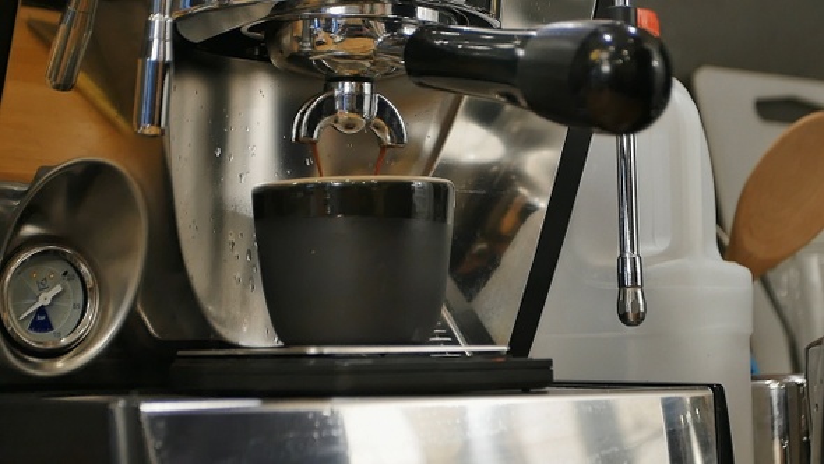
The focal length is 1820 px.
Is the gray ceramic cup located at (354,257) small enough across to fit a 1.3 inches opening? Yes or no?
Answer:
no
